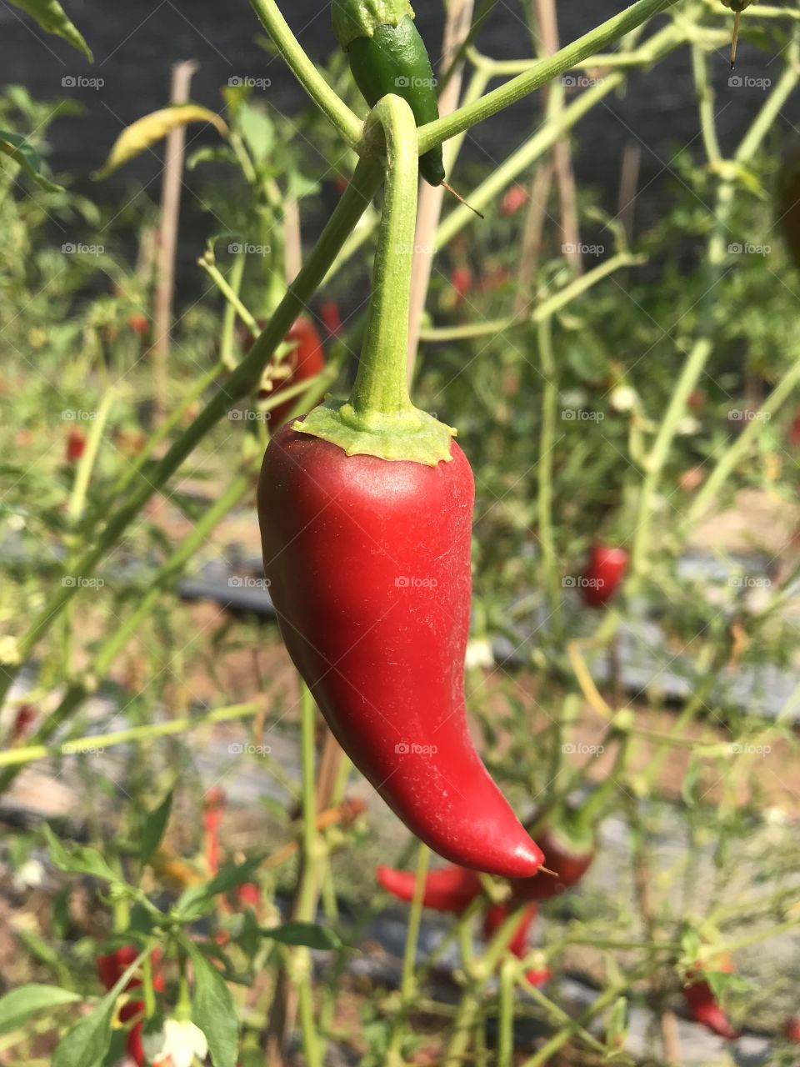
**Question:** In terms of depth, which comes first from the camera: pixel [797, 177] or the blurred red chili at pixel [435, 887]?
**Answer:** pixel [797, 177]

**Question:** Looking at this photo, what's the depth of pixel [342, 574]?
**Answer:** 13.1 inches

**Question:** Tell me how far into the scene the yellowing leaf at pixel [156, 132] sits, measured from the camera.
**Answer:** 18.6 inches

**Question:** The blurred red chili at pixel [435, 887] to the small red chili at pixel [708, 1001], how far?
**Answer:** 4.9 inches

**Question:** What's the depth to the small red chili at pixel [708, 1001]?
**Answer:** 22.8 inches

